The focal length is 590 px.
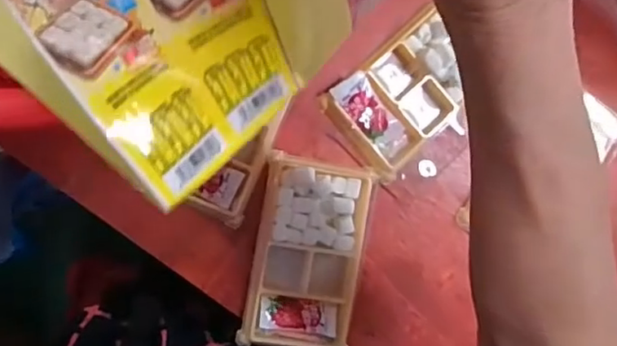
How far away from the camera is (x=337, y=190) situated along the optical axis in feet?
1.38

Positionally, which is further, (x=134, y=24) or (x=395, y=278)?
(x=395, y=278)

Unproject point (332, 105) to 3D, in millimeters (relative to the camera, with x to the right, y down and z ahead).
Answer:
(16, -48, 422)

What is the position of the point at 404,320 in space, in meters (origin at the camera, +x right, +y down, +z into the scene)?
(0.070, 0.109, 0.446)

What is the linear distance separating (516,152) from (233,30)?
0.12m

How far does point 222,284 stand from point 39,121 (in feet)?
0.58

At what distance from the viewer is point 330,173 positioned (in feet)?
1.38

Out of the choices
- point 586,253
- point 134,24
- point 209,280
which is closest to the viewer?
point 134,24

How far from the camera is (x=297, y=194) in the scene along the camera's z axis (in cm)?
41.7

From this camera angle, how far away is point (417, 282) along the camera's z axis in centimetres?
44.8

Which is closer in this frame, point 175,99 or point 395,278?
point 175,99

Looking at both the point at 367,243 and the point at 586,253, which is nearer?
the point at 586,253

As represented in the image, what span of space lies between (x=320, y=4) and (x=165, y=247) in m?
0.23

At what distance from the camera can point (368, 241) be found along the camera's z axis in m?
0.44

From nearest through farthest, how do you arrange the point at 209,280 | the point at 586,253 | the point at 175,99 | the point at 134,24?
the point at 134,24
the point at 175,99
the point at 586,253
the point at 209,280

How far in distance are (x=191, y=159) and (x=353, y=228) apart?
0.648 feet

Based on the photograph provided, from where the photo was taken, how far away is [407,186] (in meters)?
0.44

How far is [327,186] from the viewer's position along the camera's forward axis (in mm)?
412

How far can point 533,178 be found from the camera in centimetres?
25.0

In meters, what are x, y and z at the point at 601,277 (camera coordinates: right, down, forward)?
(0.132, 0.048, 0.282)

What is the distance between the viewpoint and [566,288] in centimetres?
27.4

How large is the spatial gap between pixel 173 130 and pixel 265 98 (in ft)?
0.16

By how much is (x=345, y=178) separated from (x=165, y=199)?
19.6 centimetres
